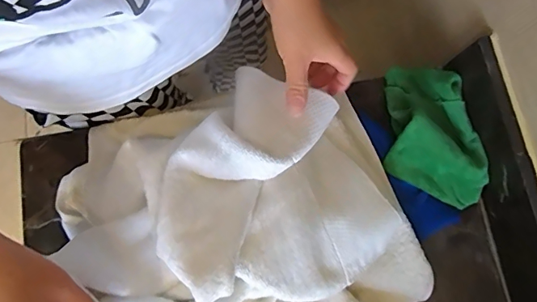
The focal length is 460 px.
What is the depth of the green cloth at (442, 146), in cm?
50.2
